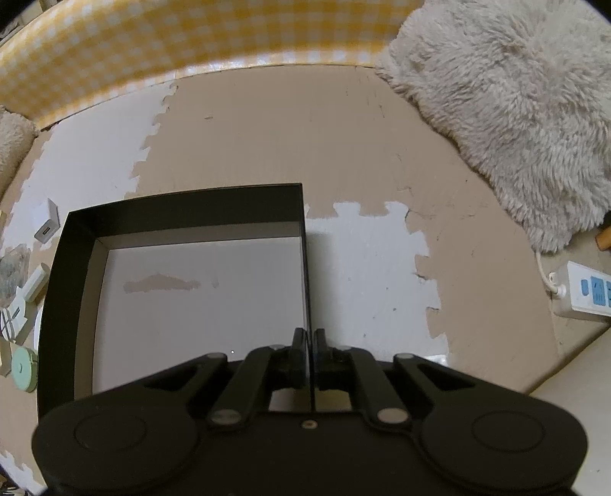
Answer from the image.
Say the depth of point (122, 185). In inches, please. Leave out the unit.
10.4
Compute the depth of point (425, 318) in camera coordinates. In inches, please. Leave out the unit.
8.4
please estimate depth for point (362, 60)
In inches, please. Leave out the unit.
14.1
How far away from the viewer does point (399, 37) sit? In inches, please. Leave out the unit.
11.5
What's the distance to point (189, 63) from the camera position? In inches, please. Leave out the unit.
13.3
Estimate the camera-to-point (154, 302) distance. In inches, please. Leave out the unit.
8.3
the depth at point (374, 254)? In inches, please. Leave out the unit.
9.3
